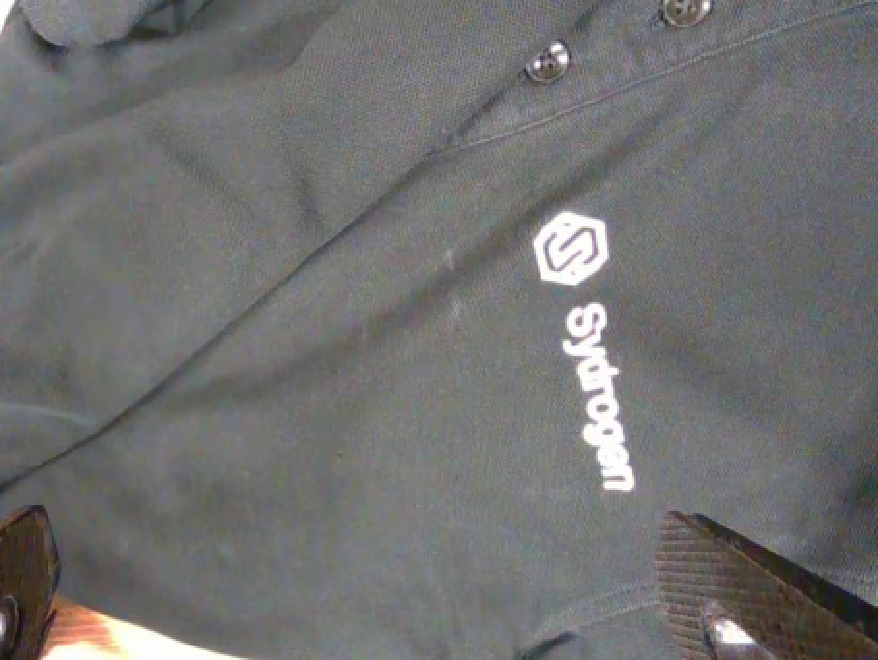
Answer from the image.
grip width for the small white logo @ x=571, y=242:
21 millimetres.
lens-to-small white logo @ x=571, y=242 distance:
194 millimetres.
